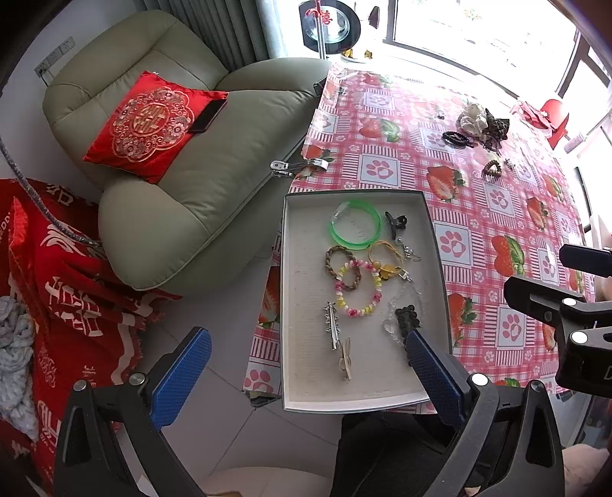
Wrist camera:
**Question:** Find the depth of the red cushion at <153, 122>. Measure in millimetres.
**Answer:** 552 mm

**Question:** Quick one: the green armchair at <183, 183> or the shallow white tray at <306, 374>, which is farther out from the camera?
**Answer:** The green armchair

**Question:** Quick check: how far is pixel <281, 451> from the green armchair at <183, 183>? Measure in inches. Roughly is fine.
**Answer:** 39 in

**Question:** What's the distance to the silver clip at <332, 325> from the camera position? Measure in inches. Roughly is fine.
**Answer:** 11 in

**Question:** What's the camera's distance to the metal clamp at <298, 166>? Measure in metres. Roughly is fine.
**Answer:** 0.41 m

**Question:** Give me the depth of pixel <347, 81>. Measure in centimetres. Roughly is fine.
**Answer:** 50 cm

